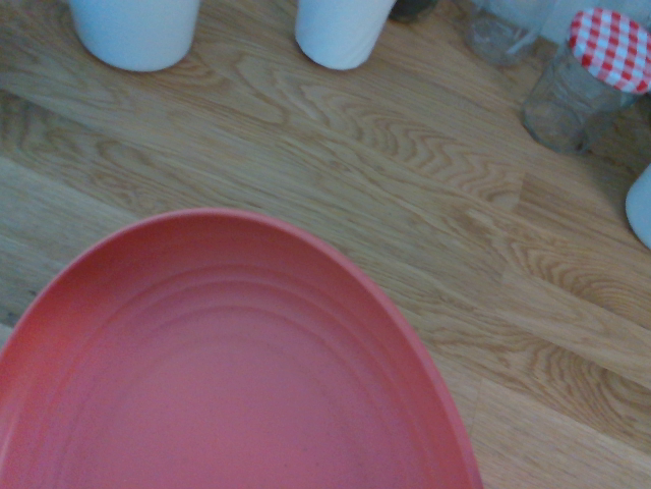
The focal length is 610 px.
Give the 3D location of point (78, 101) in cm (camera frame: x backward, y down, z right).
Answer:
(-42.9, -9.5, -17.1)

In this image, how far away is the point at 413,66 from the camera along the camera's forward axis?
0.543 m

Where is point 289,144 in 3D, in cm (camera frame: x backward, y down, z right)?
(-46.2, -7.1, -2.8)

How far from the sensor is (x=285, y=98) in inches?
19.04

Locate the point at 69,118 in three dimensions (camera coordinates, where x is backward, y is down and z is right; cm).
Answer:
(-42.0, -8.1, -17.3)

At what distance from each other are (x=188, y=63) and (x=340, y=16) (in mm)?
120

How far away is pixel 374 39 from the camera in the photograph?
1.644ft

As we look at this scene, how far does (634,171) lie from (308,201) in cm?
31.1

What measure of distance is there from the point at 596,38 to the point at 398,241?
0.743 ft

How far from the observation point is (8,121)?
405mm

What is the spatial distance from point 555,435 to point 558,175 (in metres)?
0.224

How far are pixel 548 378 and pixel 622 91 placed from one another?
0.734 ft

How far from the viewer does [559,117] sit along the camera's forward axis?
0.511 metres

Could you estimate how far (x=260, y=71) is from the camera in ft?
1.610

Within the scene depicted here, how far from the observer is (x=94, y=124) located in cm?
42.2

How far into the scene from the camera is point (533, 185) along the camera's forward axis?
20.10 inches

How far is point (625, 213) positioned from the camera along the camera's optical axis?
523 millimetres

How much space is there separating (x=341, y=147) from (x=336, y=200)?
0.050 m
